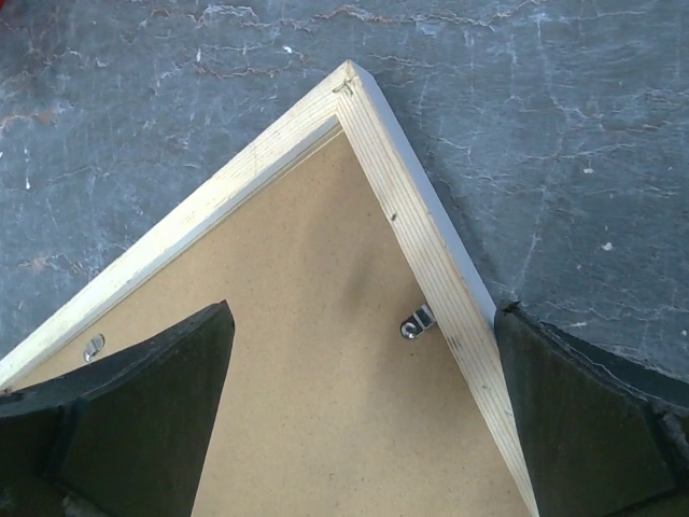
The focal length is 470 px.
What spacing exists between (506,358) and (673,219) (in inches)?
2.65

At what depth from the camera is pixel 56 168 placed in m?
0.32

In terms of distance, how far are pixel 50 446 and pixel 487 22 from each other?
7.04 inches

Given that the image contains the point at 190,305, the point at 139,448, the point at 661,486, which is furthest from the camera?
the point at 190,305

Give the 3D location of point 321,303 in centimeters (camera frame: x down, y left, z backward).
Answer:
(1.9, 0.9, -19.7)

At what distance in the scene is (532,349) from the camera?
11.5 cm

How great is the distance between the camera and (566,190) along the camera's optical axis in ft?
0.50

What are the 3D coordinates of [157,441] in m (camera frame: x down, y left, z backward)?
(0.038, 0.039, -0.099)

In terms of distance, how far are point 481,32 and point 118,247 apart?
8.99 inches

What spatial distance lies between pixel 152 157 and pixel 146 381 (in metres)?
0.20

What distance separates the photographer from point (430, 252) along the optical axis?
0.16 meters

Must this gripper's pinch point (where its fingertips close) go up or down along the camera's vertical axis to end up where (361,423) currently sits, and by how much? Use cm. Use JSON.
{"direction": "down", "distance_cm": 5.1}

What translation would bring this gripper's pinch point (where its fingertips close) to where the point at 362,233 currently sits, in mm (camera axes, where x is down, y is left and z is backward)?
(-27, -2, -37)

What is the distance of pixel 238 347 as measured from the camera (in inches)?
8.55

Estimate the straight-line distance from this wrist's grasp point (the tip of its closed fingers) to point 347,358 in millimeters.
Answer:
50

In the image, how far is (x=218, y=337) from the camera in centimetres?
13.6

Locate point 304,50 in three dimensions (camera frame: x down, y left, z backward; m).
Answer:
(-0.094, 0.018, -0.211)

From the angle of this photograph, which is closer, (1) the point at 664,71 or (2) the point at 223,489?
(1) the point at 664,71

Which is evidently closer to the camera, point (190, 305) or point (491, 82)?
point (491, 82)

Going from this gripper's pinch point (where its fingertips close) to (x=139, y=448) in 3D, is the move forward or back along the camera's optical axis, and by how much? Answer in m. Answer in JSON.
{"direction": "back", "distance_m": 0.059}

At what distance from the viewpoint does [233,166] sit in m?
0.21

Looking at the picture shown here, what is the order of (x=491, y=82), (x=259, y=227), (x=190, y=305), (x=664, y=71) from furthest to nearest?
(x=190, y=305), (x=259, y=227), (x=491, y=82), (x=664, y=71)

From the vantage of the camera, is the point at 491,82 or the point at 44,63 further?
the point at 44,63

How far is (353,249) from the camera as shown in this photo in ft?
0.62

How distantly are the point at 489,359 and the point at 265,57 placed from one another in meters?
0.17

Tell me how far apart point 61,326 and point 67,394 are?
232mm

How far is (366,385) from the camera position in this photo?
0.19m
